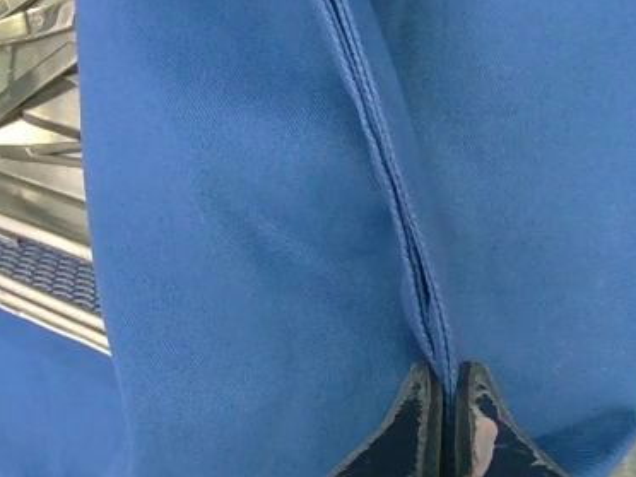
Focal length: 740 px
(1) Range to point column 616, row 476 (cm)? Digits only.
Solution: 24
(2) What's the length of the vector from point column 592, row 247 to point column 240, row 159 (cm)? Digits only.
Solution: 10
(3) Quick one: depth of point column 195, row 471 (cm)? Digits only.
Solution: 17
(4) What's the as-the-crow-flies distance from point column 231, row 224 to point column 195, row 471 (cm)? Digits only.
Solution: 5
